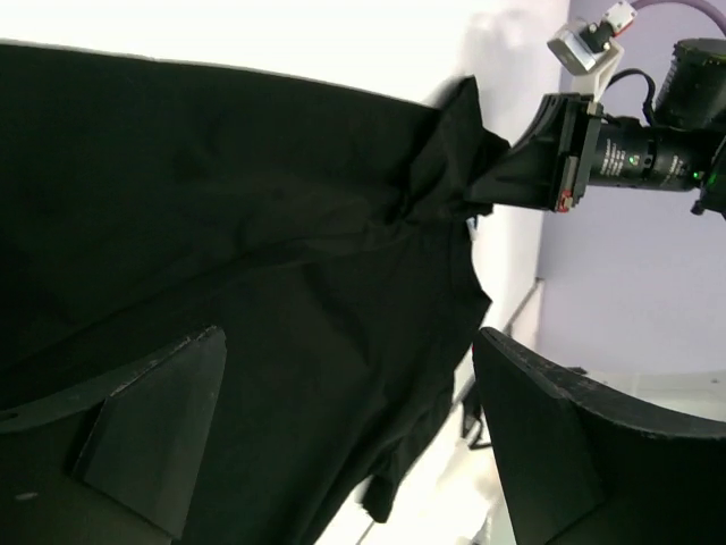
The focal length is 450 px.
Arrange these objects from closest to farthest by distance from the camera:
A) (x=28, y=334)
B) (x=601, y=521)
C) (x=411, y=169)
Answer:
1. (x=601, y=521)
2. (x=28, y=334)
3. (x=411, y=169)

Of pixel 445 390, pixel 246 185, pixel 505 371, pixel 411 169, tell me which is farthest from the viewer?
pixel 445 390

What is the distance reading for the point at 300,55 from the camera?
0.763ft

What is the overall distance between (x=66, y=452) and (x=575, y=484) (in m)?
0.083

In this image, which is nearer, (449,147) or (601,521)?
(601,521)

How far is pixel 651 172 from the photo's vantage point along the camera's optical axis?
1.254ft

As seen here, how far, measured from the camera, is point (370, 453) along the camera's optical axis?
373 millimetres

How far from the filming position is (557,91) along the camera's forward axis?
2.242 feet

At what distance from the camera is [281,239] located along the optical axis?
0.243 m

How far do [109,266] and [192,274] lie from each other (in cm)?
3.7

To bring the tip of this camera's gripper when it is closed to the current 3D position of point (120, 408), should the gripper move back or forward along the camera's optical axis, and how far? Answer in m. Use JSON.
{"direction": "back", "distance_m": 0.066}

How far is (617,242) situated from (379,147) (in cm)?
66.5

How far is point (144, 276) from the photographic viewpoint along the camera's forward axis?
18.3 cm

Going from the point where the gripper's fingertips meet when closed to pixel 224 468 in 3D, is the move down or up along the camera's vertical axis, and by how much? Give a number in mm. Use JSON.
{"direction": "down", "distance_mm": 91}

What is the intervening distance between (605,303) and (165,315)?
0.860 m

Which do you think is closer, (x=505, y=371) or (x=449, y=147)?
(x=505, y=371)

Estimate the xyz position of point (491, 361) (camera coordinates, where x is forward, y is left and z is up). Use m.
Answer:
(0.123, -0.035, -0.023)

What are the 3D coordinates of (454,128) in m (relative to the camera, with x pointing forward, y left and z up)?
(0.371, -0.074, 0.126)

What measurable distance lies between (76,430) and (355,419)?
29.9cm

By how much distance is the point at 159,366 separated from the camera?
100 mm

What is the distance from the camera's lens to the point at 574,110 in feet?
1.213

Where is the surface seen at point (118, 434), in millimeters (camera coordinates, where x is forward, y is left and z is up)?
(82, 46, -29)

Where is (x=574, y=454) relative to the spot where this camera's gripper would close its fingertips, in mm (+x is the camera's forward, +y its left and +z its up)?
(-74, -42, -14)

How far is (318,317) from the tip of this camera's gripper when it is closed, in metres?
0.141

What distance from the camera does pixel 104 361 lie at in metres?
0.177

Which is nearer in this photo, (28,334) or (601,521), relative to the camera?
(601,521)

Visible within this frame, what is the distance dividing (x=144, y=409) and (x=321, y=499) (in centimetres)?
27.3
